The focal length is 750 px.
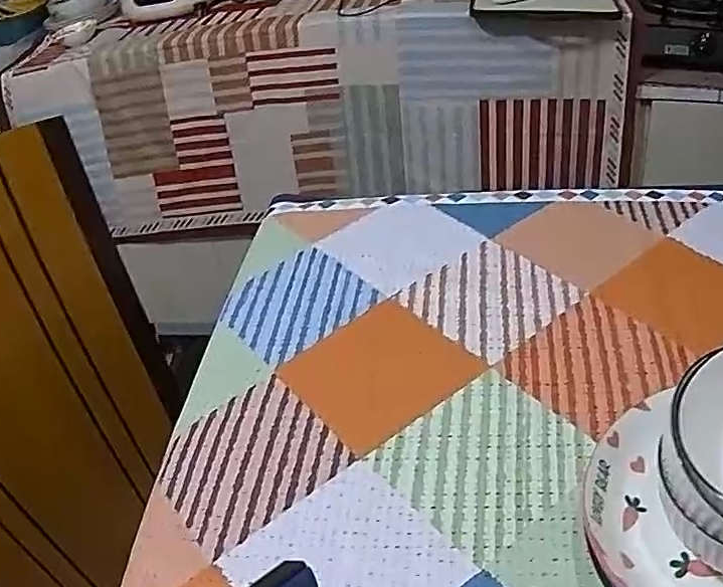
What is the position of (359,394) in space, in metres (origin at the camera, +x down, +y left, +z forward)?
(0.074, 0.002, 0.555)

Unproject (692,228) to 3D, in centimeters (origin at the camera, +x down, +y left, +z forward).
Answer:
(-6.9, -31.4, 67.1)

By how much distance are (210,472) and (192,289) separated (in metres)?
1.308

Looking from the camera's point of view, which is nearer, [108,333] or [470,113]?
[108,333]

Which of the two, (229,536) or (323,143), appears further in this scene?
(323,143)

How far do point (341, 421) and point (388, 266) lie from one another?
192mm

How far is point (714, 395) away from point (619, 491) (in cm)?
9.1

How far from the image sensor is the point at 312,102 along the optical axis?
147.7cm

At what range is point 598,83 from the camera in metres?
1.362

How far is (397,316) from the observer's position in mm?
621

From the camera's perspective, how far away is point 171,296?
5.892ft

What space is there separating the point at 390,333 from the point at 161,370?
0.336 m

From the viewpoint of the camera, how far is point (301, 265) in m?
0.709

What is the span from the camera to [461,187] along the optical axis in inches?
60.72

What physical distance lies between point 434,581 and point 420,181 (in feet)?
3.945

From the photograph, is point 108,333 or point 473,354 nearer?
point 473,354

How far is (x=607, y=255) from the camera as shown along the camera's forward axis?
2.143ft

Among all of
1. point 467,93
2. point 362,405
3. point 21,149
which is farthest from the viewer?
point 467,93

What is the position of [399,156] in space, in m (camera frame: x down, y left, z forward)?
(-0.280, -0.072, 1.518)

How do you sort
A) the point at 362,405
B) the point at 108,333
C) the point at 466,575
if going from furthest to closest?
the point at 108,333, the point at 362,405, the point at 466,575

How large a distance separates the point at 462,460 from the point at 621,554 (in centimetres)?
14.3

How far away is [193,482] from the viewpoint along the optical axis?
50.7cm

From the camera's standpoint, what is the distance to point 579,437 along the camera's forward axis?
0.485m
